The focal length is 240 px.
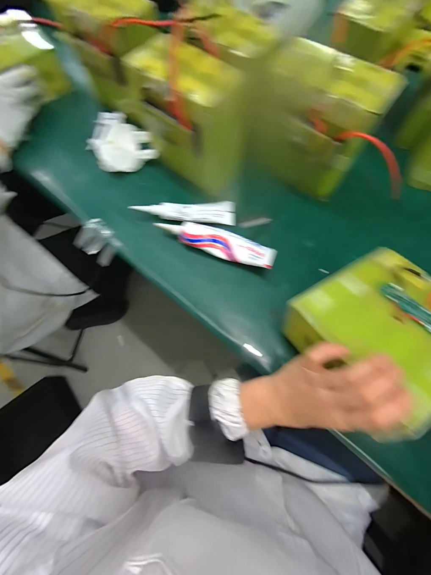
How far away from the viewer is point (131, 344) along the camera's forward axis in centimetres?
112.3

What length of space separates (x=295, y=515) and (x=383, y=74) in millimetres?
526

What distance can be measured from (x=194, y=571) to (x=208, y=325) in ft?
0.74

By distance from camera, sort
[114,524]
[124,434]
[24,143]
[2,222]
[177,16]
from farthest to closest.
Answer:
[2,222] > [24,143] > [177,16] > [124,434] > [114,524]

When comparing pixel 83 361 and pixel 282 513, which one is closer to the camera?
pixel 282 513

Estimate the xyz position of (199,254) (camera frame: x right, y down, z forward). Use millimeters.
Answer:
(-26, -52, 382)

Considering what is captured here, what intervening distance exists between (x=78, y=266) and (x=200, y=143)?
0.44 m

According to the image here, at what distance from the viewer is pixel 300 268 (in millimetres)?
361

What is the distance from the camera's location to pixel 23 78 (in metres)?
0.43

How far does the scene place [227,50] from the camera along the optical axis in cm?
30.3

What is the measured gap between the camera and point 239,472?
33.6 centimetres

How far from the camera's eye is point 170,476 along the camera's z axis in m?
0.30

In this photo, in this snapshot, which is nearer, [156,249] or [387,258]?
[387,258]

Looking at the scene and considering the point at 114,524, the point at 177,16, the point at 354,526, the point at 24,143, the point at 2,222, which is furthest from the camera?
the point at 2,222

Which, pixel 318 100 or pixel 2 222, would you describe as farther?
pixel 2 222

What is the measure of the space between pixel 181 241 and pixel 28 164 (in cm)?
34.8

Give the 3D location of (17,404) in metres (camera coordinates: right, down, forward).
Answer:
(-0.778, 0.459, 0.959)

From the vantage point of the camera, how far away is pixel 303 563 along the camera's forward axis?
0.19 metres

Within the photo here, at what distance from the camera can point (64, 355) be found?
3.282ft

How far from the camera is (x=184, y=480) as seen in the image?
0.30 metres

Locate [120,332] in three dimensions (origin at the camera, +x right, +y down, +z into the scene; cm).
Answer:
(-43.0, 20.2, 110.2)

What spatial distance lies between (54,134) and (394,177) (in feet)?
1.94

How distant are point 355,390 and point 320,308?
0.277 feet
